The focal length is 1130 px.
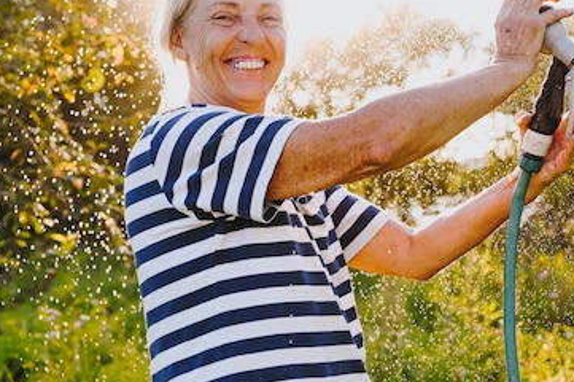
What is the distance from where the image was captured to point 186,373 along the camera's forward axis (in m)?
1.40

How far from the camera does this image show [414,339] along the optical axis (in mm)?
4073

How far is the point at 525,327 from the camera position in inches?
179

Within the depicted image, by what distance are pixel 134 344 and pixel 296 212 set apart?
3571 mm

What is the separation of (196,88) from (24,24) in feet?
8.21

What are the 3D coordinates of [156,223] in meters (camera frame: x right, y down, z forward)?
(-0.16, 0.04, 1.44)

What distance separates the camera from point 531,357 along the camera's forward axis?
373cm

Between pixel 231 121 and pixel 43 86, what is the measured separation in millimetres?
2586

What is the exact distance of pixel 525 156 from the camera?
1612mm

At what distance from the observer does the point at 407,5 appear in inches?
144

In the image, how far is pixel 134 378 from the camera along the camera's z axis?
14.0 ft

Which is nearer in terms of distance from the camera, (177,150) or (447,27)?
(177,150)

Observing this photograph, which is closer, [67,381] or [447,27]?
[447,27]

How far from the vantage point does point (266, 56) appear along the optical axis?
1626mm

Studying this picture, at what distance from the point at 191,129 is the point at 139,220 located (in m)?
0.15

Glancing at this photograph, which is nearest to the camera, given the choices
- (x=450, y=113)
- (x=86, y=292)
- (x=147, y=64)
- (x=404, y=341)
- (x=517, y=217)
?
(x=450, y=113)

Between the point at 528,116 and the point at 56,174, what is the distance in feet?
7.75

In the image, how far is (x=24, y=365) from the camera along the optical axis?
14.8 feet

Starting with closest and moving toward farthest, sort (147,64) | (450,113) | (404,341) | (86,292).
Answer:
(450,113) < (404,341) < (147,64) < (86,292)

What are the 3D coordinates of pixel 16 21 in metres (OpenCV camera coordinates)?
(-0.92, -0.58, 3.93)

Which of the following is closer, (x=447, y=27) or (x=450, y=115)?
(x=450, y=115)

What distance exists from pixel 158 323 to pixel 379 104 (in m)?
0.39

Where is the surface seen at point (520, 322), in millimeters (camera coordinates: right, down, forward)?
(959, 539, 4611)
